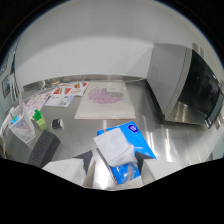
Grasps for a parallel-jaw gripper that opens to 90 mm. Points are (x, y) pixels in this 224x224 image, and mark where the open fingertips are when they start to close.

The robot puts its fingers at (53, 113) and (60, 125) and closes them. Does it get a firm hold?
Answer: No

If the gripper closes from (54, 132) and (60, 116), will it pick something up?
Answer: Yes

